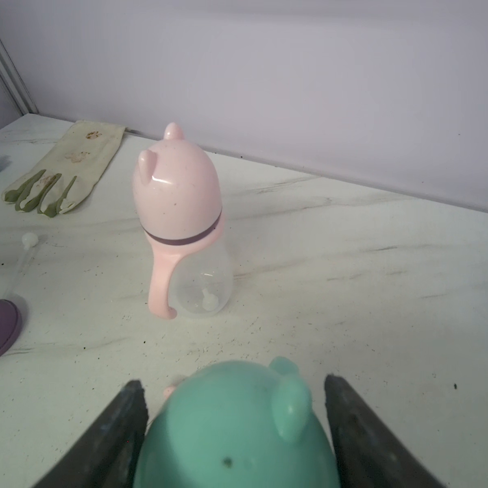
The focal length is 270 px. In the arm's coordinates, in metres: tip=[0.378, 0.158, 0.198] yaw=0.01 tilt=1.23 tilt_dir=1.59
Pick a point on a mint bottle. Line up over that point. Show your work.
Mint bottle: pixel (236, 431)
Where the gripper would land: (234, 394)
Gap right in the picture: about 0.001 m
Gap up in the picture: about -0.014 m
Picture right, in the arm's axes = (cos(yaw), sin(yaw)) = (cos(0.01), sin(0.01)) = (1.000, 0.010)
Picture up, in the arm's axes = (-sin(yaw), cos(yaw)) = (-0.010, 1.000)
Move = gap right * picture right + gap up * picture up = 0.001 * (1.000, 0.010) + (-0.014) * (-0.010, 1.000) = (0.001, -0.014) m
Target = tip + move = (0.378, 0.158) + (0.001, -0.014) = (0.379, 0.144) m
Distance to move = sqrt(0.001^2 + (-0.014)^2) = 0.014 m
Lined up before the move (within 0.02 m)? 0.014 < 0.02, so yes
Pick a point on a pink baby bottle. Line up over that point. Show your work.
Pink baby bottle: pixel (185, 228)
Where the gripper would land: (234, 394)
Gap right in the picture: about -0.037 m
Gap up in the picture: about 0.114 m
Picture right, in the arm's axes = (cos(yaw), sin(yaw)) = (cos(0.01), sin(0.01)) = (1.000, 0.010)
Picture up, in the arm's axes = (-sin(yaw), cos(yaw)) = (-0.010, 1.000)
Move = gap right * picture right + gap up * picture up = -0.037 * (1.000, 0.010) + 0.114 * (-0.010, 1.000) = (-0.038, 0.114) m
Target = tip + move = (0.378, 0.158) + (-0.038, 0.114) = (0.340, 0.272) m
Distance to move = sqrt((-0.038)^2 + 0.114^2) = 0.120 m
Lined up before the move (within 0.02 m)? 0.120 >= 0.02, so no
